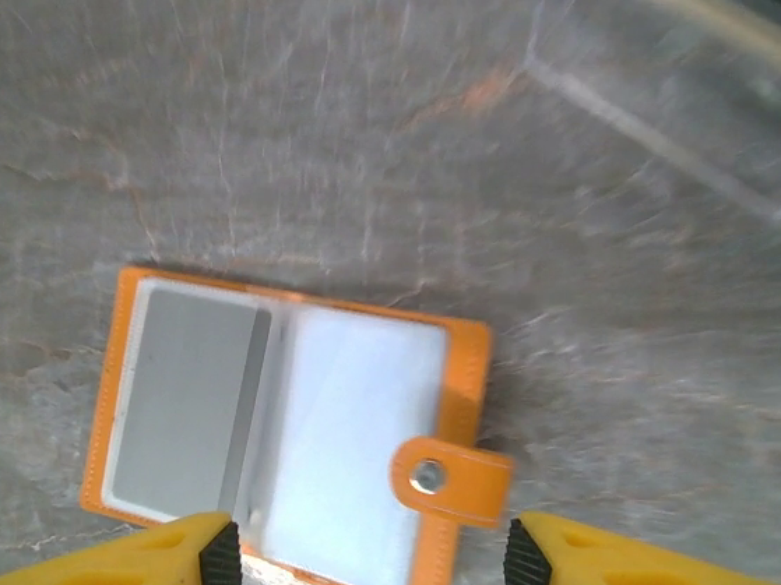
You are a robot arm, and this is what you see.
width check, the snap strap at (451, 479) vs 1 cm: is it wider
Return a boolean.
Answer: True
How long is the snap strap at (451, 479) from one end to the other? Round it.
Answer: 4 cm
